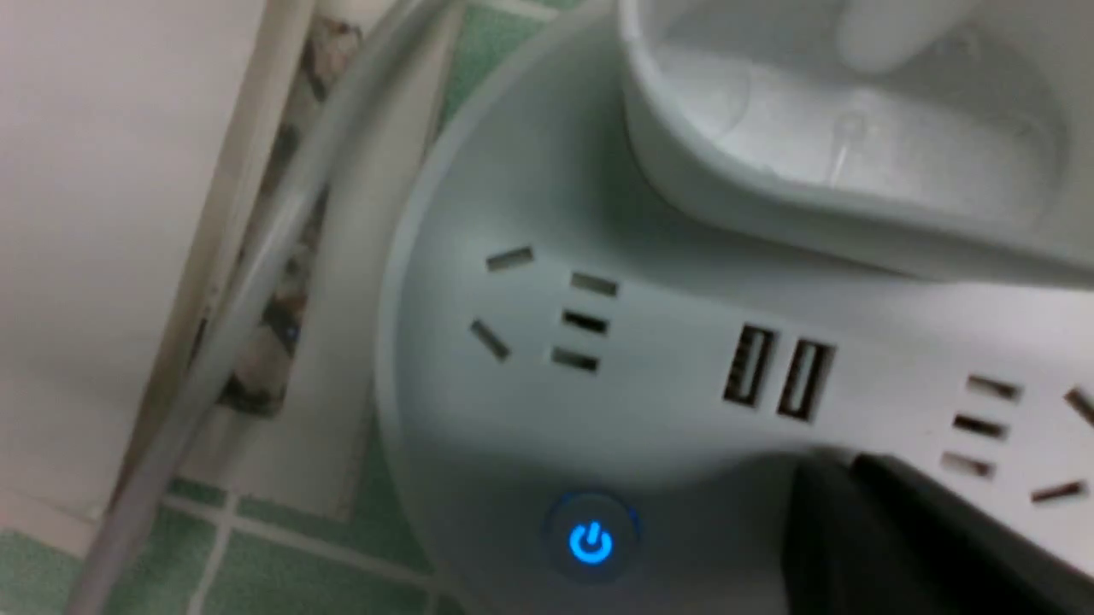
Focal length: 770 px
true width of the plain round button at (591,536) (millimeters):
15
